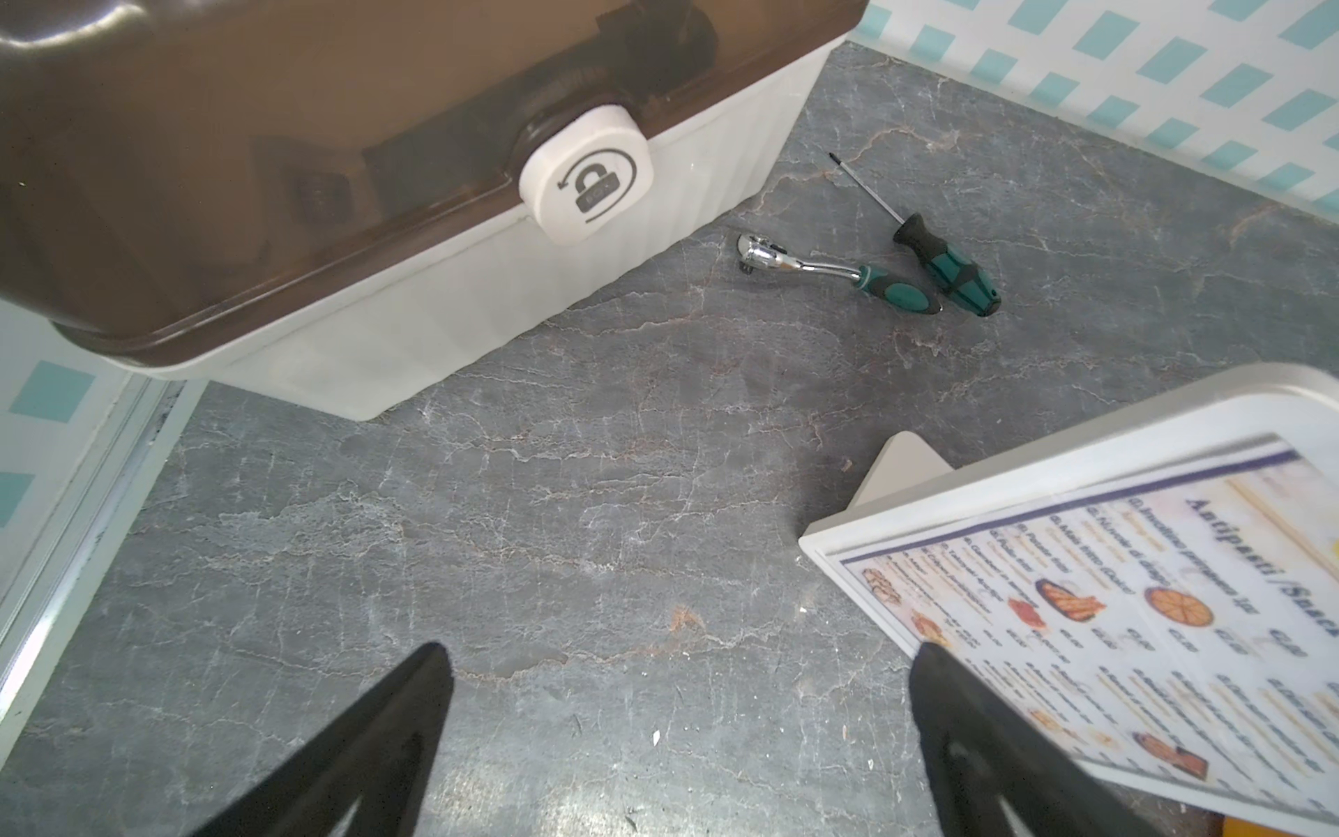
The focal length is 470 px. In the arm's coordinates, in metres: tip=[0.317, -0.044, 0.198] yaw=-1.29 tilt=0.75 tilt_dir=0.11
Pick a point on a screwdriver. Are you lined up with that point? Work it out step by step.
Screwdriver: pixel (959, 277)
Where the gripper would land, going straight down: (626, 587)
Offset right in the image ~ 0.228 m
Offset up in the image ~ 0.191 m
Image right, in the arm's axes = (cos(yaw), sin(yaw)) = (cos(-1.29), sin(-1.29)) = (0.277, -0.961)
Image up, in the arm's axes = (-sin(yaw), cos(yaw)) = (0.961, 0.277)
Move = offset right * image right + offset up * image up = 0.228 * (0.277, -0.961) + 0.191 * (0.961, 0.277) = (0.247, -0.166) m
Target = tip + move = (0.317, -0.044) + (0.247, -0.166) = (0.564, -0.210) m
Distance to move = sqrt(0.247**2 + (-0.166)**2) = 0.298 m
Lined up (within 0.02 m)? 0.298 >= 0.02, so no
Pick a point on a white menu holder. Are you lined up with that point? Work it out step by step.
White menu holder: pixel (1057, 559)
Where the gripper would land, going straight down: (626, 587)
Offset right in the image ~ 0.146 m
Offset up in the image ~ 0.017 m
Image right, in the arm's axes = (cos(yaw), sin(yaw)) = (cos(-1.29), sin(-1.29)) = (0.277, -0.961)
Image up, in the arm's axes = (-sin(yaw), cos(yaw)) = (0.961, 0.277)
Move = offset right * image right + offset up * image up = 0.146 * (0.277, -0.961) + 0.017 * (0.961, 0.277) = (0.057, -0.136) m
Target = tip + move = (0.317, -0.044) + (0.057, -0.136) = (0.374, -0.180) m
Distance to move = sqrt(0.057**2 + (-0.136)**2) = 0.147 m
Lined up (within 0.02 m)? 0.147 >= 0.02, so no
